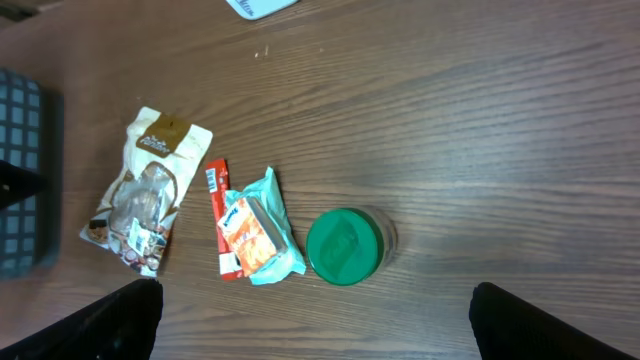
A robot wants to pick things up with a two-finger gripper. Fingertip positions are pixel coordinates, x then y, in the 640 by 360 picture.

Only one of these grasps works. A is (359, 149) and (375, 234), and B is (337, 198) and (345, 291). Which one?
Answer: B

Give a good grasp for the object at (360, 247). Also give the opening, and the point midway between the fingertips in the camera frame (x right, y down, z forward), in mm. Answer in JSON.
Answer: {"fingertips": [[337, 200], [368, 289]], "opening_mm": 86, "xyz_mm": [32, 60, 301]}

